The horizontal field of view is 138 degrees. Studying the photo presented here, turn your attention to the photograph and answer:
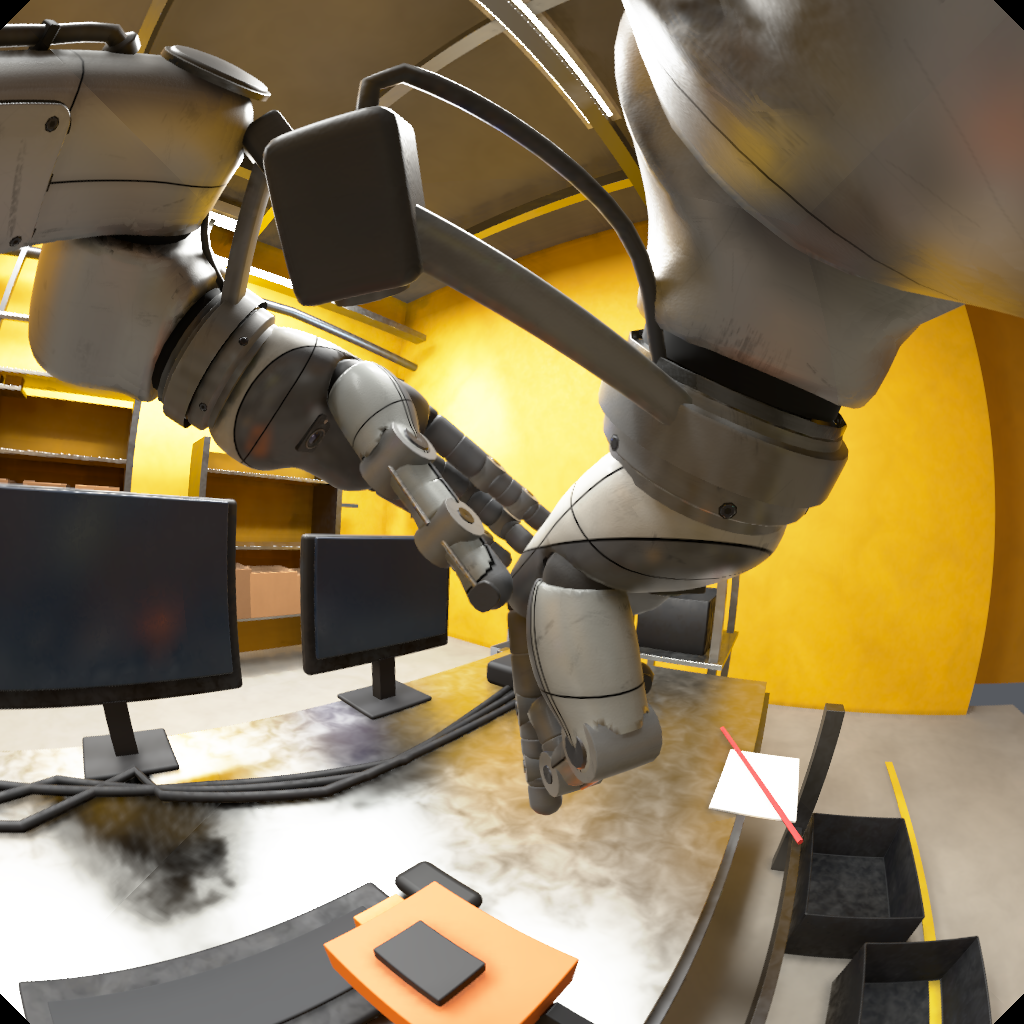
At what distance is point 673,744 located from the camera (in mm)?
886

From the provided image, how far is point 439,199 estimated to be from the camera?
3205 mm

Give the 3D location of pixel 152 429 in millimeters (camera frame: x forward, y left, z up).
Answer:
(2897, 3351, 769)

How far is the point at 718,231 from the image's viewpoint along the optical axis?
0.05 meters

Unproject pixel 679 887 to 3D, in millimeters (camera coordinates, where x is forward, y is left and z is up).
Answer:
(417, -248, -557)

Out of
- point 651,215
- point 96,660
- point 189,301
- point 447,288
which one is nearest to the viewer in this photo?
point 651,215

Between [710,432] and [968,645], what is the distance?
3.75 m

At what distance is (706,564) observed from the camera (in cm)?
9.5

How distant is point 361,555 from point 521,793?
673 millimetres

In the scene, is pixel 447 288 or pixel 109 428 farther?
pixel 447 288

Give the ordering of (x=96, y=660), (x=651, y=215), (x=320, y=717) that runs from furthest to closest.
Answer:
(x=320, y=717), (x=96, y=660), (x=651, y=215)

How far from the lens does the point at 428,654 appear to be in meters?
3.85

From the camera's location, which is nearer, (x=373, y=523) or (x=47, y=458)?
(x=47, y=458)

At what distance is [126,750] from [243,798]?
0.30m

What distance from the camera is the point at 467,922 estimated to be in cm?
27.3

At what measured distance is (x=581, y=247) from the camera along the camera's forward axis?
12.287 ft

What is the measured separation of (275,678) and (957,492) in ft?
17.34

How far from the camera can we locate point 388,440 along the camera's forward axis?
149mm

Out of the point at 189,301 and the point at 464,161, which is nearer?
the point at 189,301

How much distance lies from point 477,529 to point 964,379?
3.84 meters

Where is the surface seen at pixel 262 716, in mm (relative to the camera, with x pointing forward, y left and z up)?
(2133, 1573, -1289)

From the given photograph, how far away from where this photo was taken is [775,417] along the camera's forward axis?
66mm

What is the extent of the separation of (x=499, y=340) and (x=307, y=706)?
388.9cm
